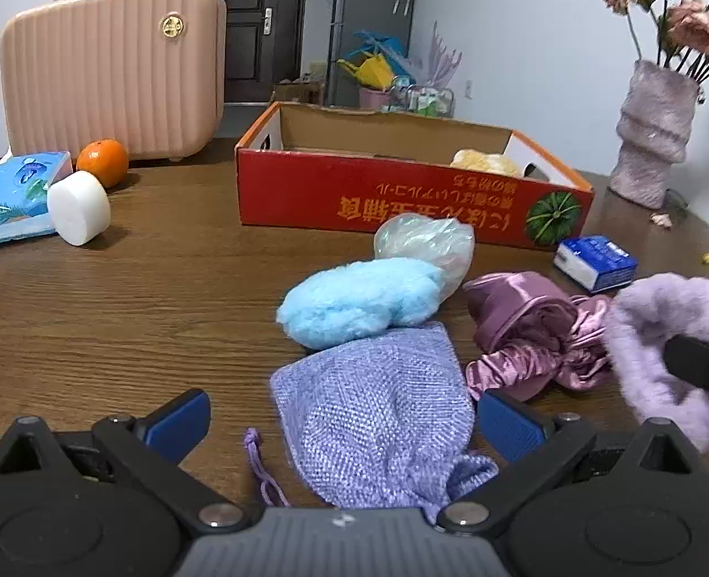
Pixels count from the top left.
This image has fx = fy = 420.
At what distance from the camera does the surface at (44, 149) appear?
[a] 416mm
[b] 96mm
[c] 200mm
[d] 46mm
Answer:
[a]
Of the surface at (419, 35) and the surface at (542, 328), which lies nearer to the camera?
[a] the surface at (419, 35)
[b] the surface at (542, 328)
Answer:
[b]
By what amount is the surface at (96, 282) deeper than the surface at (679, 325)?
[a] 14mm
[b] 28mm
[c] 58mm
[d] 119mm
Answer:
[d]
